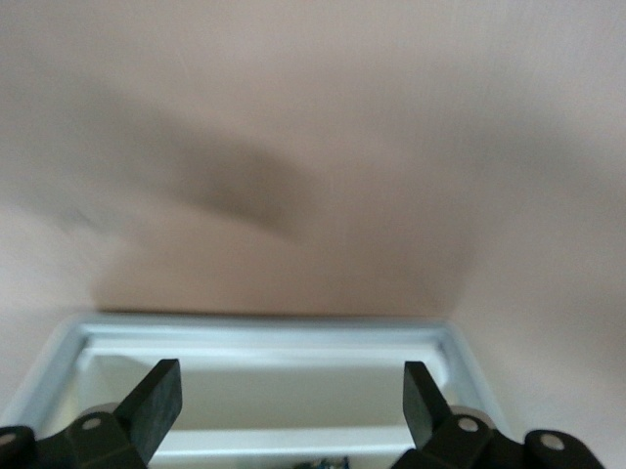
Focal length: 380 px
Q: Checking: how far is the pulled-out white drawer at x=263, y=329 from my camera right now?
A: 10.9 in.
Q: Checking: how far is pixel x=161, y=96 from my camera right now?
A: 7.2 in.
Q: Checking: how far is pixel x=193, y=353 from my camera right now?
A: 10.4 in.
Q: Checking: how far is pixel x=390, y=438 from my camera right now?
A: 8.9 in.
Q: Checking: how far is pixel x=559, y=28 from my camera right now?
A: 6.8 in.
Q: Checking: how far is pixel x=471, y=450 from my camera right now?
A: 3.7 in.
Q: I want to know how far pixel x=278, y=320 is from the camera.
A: 11.3 in.
